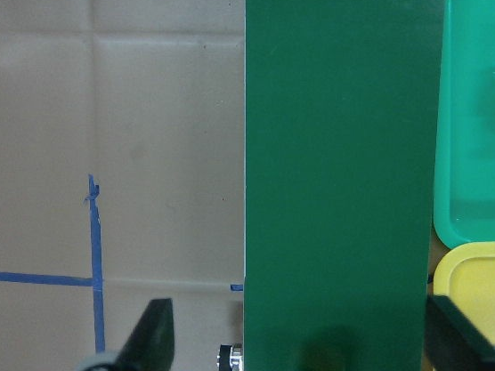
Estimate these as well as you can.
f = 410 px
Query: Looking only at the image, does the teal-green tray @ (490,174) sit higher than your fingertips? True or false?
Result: True.
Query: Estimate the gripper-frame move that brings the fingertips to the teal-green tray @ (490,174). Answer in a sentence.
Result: Using the gripper's own axes, the move from the fingertips to the teal-green tray @ (490,174) is 7.8 in right, 0.8 in up and 8.9 in forward.
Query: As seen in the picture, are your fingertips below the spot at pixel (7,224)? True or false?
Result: True.
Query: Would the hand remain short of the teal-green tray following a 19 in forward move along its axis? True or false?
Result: False.
